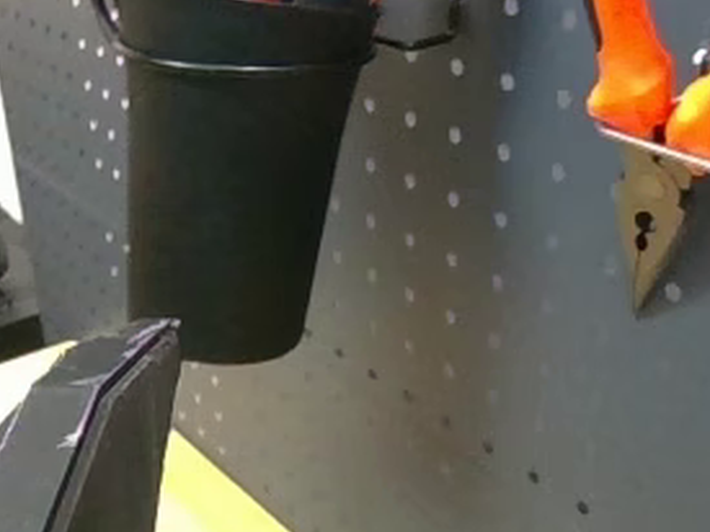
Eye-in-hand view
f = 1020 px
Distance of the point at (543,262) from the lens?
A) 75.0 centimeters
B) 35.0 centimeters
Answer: B
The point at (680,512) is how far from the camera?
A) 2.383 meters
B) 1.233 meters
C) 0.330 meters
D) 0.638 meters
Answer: C
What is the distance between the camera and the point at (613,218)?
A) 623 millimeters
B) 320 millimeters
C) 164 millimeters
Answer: B
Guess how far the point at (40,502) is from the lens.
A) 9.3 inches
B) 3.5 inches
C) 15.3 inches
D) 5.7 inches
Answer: B
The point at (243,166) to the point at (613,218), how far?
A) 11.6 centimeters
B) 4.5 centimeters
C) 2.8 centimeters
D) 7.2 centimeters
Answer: A
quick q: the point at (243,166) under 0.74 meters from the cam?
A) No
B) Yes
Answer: B
